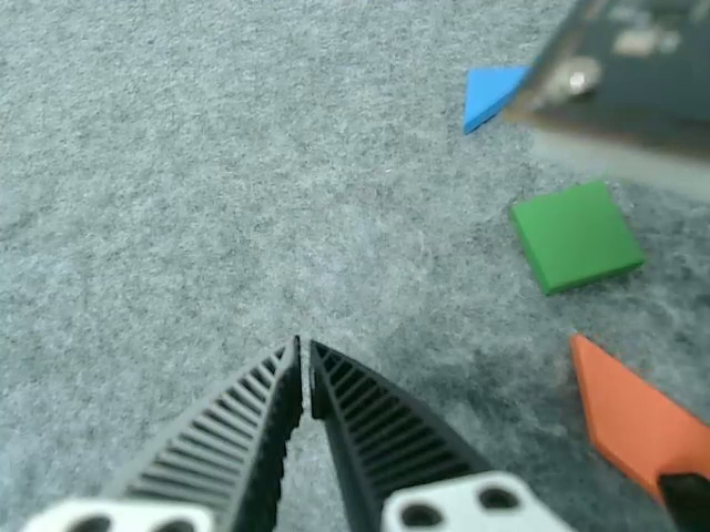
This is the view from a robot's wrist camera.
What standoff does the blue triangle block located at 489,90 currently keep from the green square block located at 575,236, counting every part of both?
2.0 inches

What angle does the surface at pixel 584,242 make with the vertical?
84 degrees

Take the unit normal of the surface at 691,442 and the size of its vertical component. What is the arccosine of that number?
5 degrees

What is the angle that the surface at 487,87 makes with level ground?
2 degrees

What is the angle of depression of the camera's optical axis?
59 degrees

